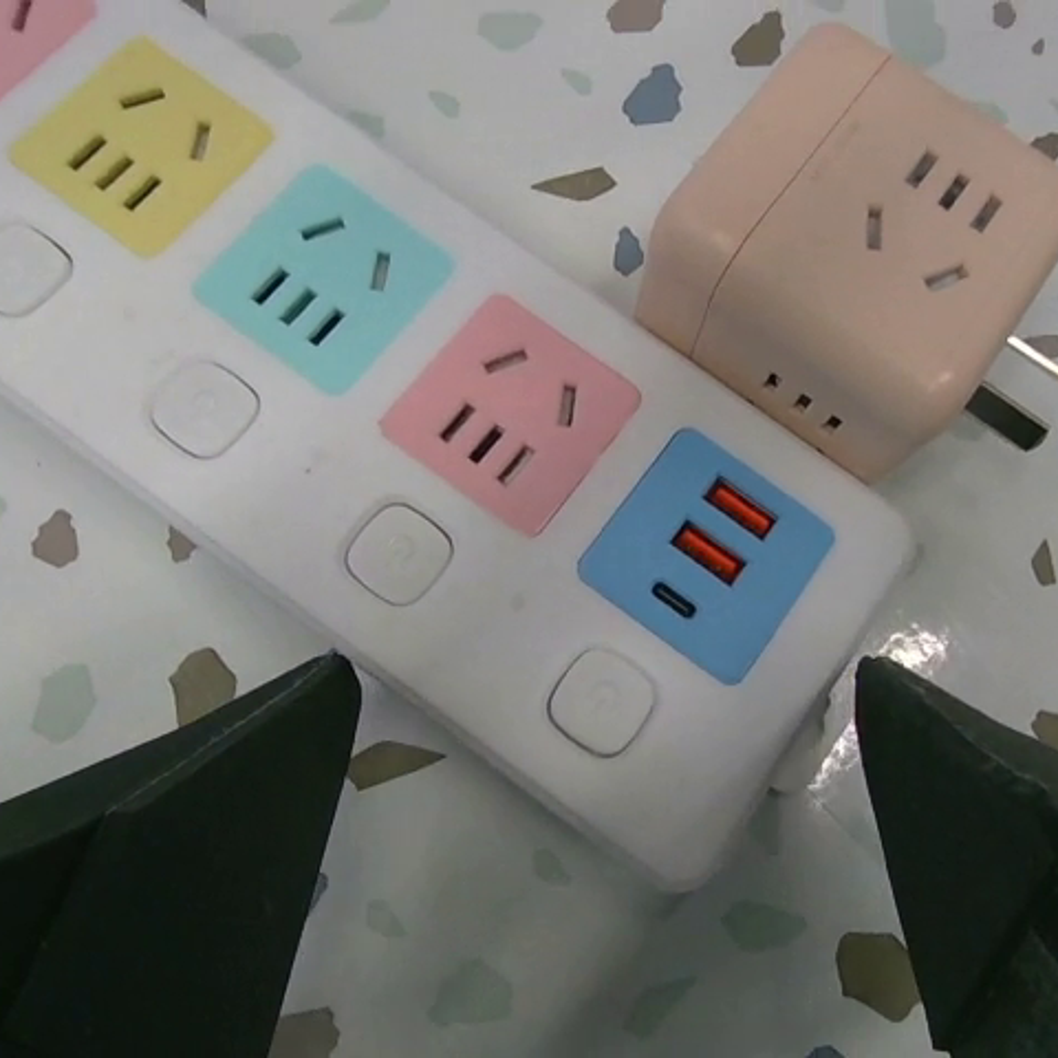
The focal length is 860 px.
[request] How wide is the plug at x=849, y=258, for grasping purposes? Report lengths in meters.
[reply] Just about 0.055 meters.
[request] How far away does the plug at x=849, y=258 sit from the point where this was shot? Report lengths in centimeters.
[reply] Somewhere near 13.2 centimeters.
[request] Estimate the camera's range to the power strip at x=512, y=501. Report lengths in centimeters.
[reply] It's roughly 14.6 centimeters from the lens.
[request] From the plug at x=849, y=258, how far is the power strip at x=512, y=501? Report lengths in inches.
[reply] Around 2.6 inches, point to point.
